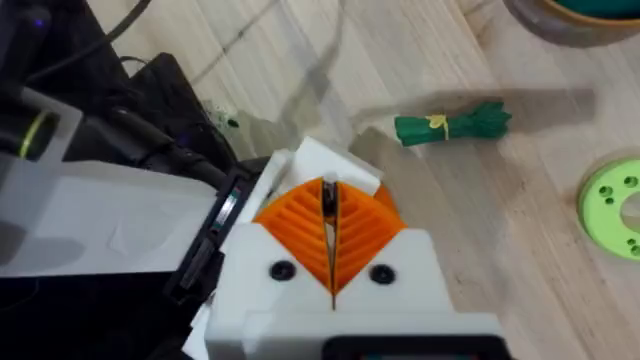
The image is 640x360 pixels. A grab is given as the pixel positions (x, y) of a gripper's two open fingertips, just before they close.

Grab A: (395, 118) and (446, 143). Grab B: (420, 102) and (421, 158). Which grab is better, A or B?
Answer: B

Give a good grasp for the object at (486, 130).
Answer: [[448, 103], [450, 150]]

